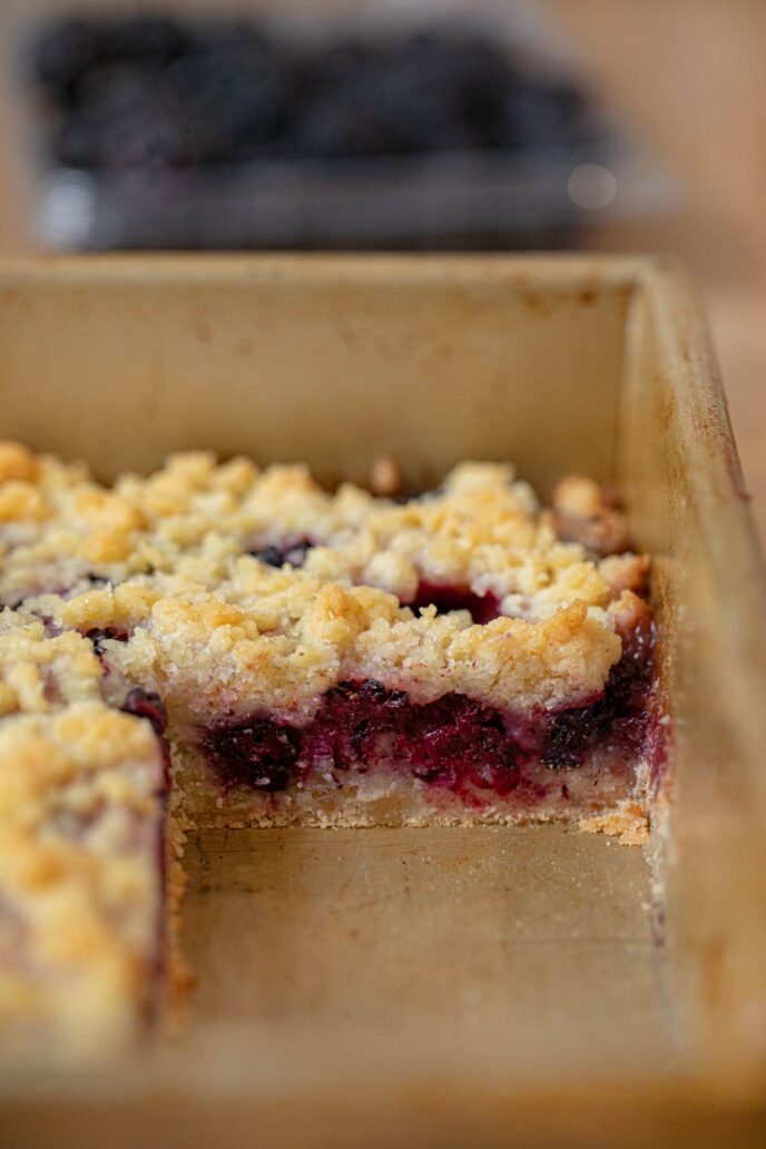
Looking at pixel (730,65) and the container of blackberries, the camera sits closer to the container of blackberries.
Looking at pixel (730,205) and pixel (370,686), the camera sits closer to pixel (370,686).
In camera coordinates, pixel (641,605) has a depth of 42.7 centimetres.
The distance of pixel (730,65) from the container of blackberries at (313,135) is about 21.6 centimetres.
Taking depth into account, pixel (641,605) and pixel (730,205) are 25.0 centimetres apart.
